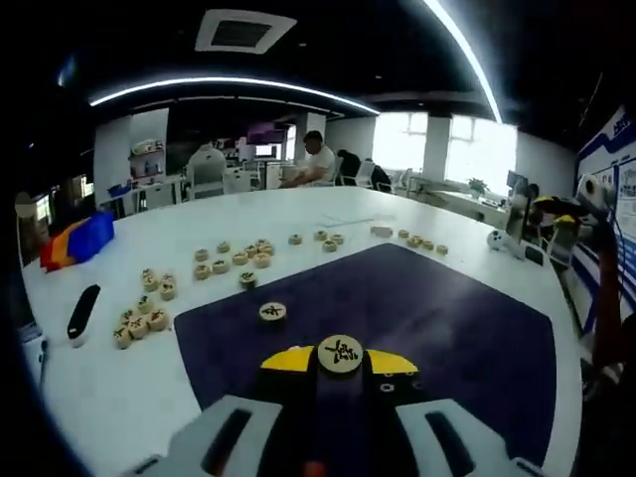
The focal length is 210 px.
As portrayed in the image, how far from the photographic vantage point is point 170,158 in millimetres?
3508

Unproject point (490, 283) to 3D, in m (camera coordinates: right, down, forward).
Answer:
(0.280, 0.050, 0.295)

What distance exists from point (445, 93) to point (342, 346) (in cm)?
478.0

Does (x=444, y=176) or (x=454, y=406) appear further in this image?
(x=444, y=176)

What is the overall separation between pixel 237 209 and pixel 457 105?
506.1cm

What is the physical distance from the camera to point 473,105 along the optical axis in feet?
9.148

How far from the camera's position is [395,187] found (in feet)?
14.542

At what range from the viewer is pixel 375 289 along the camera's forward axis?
26.5 cm

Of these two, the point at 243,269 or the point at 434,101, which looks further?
the point at 434,101

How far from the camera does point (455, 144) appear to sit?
3.688 meters

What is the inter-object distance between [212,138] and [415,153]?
17.147ft

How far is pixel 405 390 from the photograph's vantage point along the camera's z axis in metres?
0.065

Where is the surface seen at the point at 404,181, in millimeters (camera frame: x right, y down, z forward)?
(1652, -1713, 4413)

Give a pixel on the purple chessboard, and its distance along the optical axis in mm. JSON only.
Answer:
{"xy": [436, 319], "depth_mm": 214}

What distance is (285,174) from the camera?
5.080 m

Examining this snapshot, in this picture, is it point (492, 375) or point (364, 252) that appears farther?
point (364, 252)

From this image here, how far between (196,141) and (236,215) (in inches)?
211.14

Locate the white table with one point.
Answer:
[118,387]

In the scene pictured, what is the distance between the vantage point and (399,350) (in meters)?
0.174
